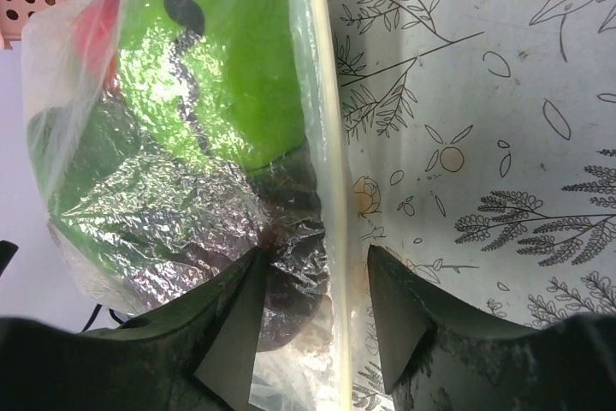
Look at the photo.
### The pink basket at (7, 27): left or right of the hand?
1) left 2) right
1

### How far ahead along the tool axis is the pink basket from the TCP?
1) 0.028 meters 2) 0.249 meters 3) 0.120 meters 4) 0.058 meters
2

